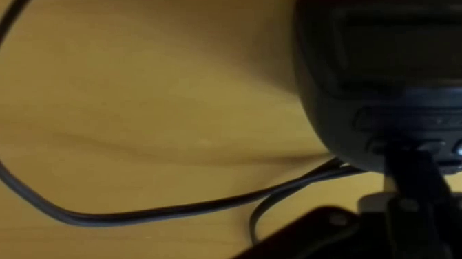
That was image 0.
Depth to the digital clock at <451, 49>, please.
13.6 centimetres.
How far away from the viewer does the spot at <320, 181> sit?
23.5 centimetres.
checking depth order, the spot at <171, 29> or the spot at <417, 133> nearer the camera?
The spot at <417, 133>.
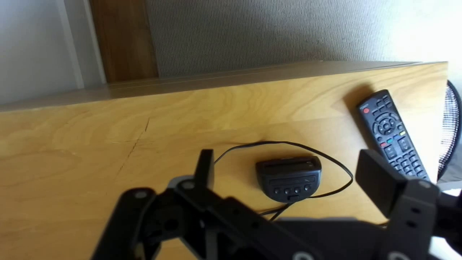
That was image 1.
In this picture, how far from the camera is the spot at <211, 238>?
9.6 centimetres.
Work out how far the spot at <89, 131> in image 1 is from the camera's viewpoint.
40.3 centimetres.
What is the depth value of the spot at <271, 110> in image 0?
19.6 centimetres.
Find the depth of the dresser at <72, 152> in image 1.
41.1 centimetres.
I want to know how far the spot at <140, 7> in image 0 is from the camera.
16.0 centimetres.
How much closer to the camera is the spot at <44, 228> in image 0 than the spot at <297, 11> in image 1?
83.7 centimetres.
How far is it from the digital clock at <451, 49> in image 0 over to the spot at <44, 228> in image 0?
20.1 centimetres.
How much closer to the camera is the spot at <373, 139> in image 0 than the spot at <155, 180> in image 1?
27.7 centimetres.
